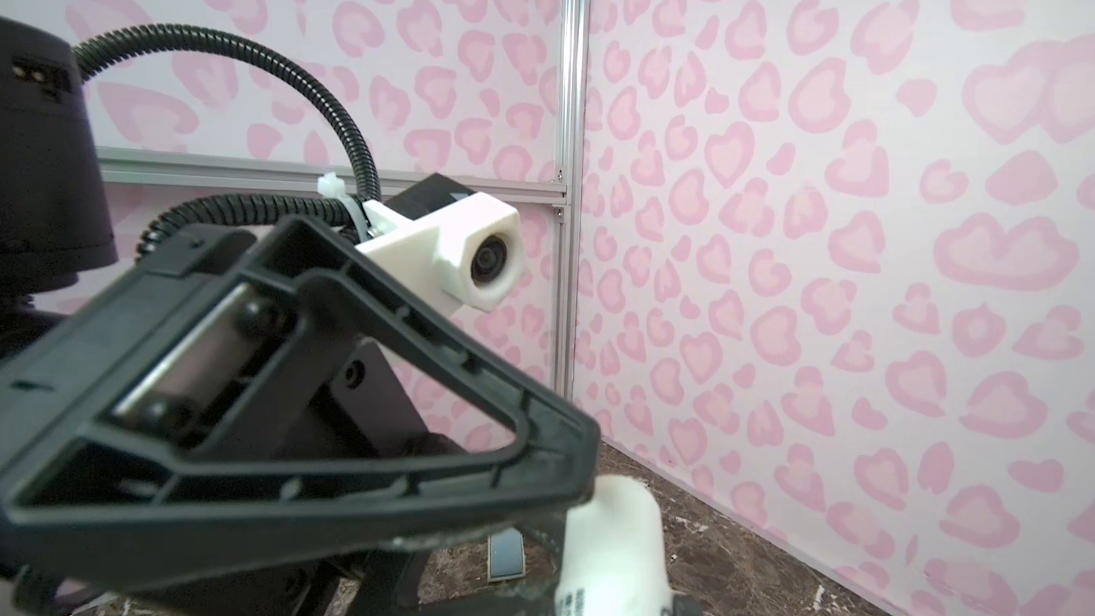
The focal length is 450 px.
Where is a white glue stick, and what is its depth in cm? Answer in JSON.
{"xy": [614, 600], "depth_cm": 8.3}
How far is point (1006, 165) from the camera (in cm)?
41.1
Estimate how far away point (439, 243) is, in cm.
15.8
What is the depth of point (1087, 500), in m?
0.397
